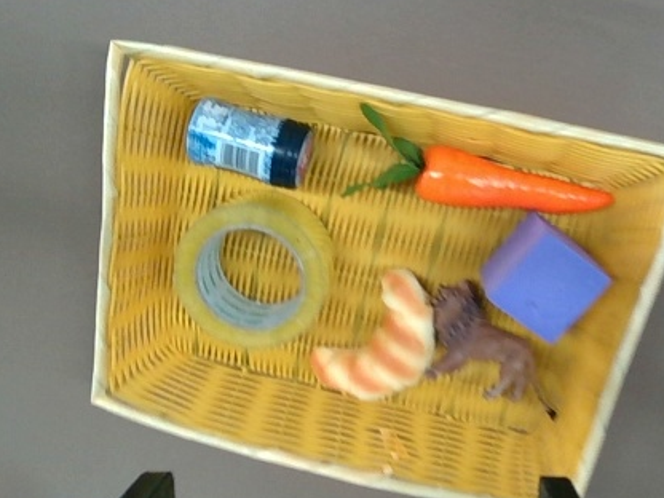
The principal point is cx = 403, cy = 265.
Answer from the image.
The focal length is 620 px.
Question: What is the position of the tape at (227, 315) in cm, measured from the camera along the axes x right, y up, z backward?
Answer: (-13.3, -3.7, -46.9)

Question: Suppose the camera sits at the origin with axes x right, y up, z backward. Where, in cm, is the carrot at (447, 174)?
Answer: (3.1, 6.4, -43.3)

